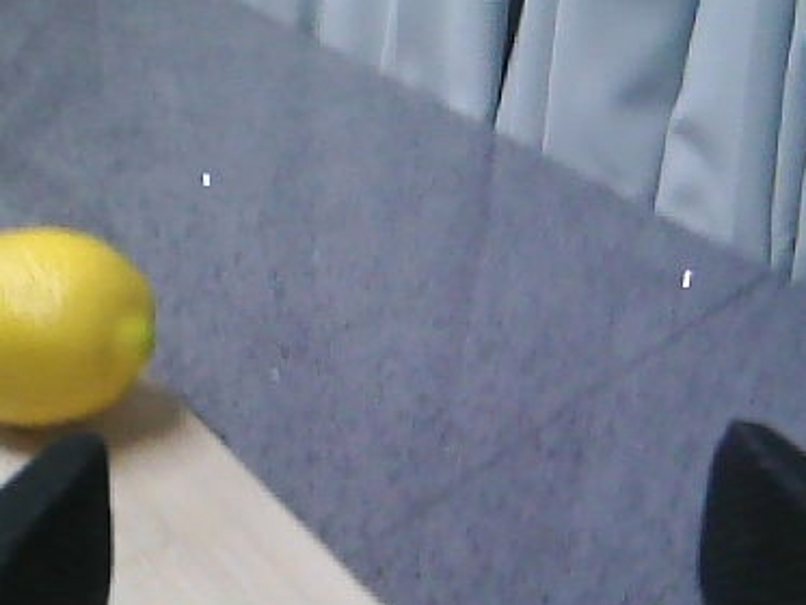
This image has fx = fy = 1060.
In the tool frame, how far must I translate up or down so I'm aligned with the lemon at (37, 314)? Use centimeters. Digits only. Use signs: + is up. -8.0
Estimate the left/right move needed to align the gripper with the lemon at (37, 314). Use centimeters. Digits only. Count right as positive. -12.2
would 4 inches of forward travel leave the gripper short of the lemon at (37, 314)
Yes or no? yes
